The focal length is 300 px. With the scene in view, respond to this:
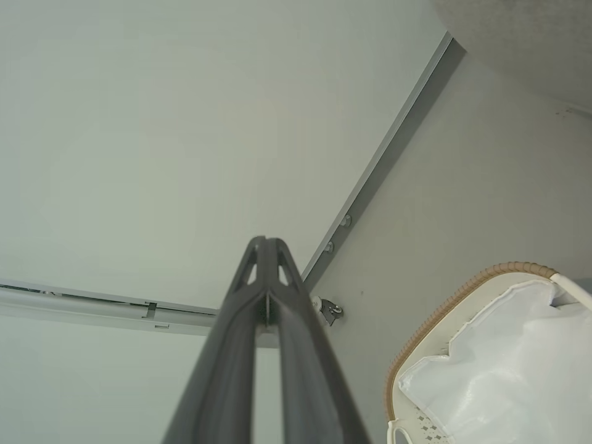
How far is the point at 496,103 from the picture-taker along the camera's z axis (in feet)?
1.729

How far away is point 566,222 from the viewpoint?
406mm

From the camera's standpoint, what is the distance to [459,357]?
0.413m

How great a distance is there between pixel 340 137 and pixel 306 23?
0.720ft

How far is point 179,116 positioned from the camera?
539 millimetres

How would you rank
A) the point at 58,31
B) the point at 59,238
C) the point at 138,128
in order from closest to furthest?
1. the point at 58,31
2. the point at 138,128
3. the point at 59,238

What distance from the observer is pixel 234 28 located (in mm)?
482

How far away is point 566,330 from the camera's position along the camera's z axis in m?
0.338

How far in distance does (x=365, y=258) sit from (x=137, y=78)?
609mm

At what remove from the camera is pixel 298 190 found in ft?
2.268

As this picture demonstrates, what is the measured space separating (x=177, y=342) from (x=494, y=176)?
73.4 centimetres

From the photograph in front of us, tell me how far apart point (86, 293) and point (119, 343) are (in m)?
0.191

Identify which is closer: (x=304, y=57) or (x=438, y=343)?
(x=438, y=343)

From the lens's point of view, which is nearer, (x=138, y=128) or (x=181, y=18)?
(x=181, y=18)

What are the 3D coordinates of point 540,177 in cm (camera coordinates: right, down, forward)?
(33.3, -6.0, 44.5)

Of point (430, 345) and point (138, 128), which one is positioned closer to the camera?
point (430, 345)

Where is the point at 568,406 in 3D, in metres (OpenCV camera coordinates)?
(0.288, 0.196, 0.338)

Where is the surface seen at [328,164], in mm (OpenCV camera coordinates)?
(69, -124, 669)

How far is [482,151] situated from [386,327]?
0.372 meters

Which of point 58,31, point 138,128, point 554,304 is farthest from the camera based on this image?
point 138,128

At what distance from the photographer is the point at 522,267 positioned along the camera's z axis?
319 millimetres

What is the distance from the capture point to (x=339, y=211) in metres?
0.754

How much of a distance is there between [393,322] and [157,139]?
589 mm
